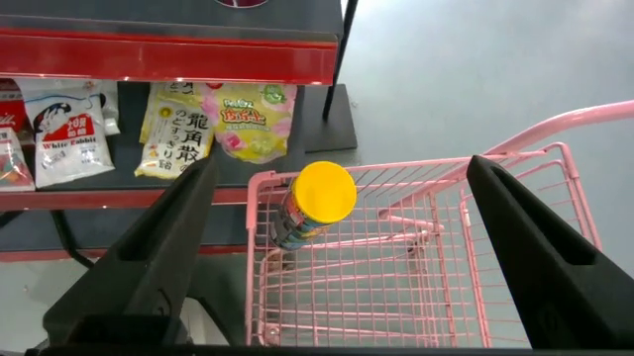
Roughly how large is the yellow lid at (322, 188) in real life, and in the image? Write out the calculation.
Physical size ≈ 6.5 cm
Edges: (303, 169), (347, 213)
Size in the image = √((347 - 303)² + (213 - 169)²) = 62 px
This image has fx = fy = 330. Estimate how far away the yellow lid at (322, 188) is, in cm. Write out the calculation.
Distance from the camera = focal length · physical size / size in the image = 330 · 6.5 / 62 = 34.6 cm
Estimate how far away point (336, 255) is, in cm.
106.4
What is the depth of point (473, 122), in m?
1.40
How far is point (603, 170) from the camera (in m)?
1.39
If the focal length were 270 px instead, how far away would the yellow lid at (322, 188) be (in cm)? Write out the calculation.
Distance from the camera = focal length · physical size / size in the image = 270 · 6.5 / 62 = 28.3 cm
